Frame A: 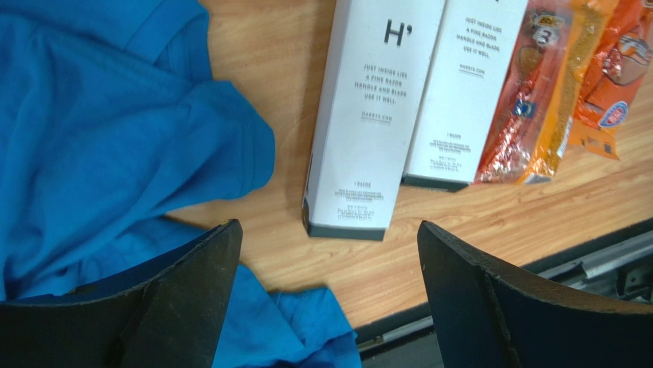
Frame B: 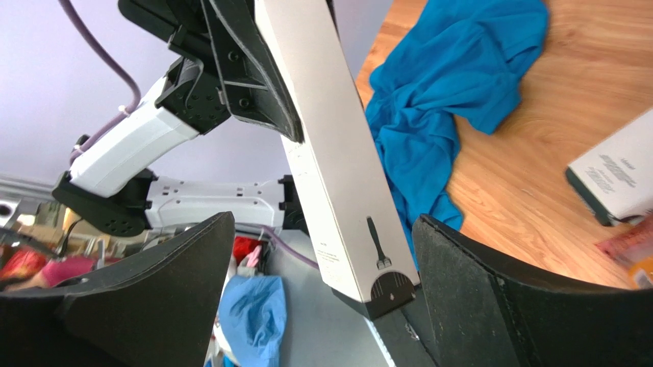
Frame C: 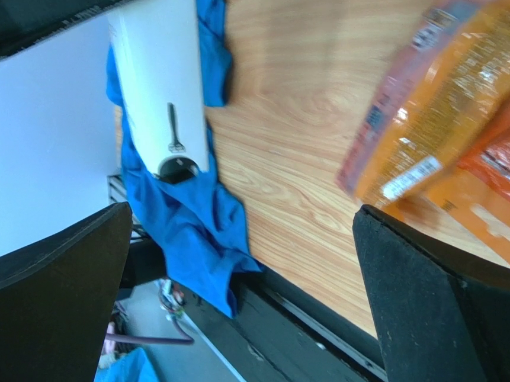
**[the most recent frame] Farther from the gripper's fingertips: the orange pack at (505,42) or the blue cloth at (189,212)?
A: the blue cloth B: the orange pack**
A: the blue cloth

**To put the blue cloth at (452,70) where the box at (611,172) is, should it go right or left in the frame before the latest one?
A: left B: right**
B: right

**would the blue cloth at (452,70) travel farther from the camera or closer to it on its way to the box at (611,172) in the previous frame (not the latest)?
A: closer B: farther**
A: closer

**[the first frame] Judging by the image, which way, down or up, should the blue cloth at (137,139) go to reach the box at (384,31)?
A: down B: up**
B: up

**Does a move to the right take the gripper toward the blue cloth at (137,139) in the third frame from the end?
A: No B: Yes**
A: No

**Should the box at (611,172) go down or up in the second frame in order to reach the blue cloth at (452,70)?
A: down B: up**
B: up

